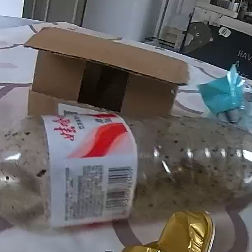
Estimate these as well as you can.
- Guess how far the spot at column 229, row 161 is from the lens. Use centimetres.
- 19.7 cm
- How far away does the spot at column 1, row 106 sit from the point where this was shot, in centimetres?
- 32.3 cm
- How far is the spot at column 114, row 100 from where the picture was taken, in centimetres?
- 28.8 cm
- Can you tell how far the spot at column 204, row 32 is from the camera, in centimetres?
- 220.1 cm
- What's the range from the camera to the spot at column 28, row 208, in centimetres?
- 16.2 cm
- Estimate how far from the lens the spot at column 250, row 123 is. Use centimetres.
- 30.2 cm
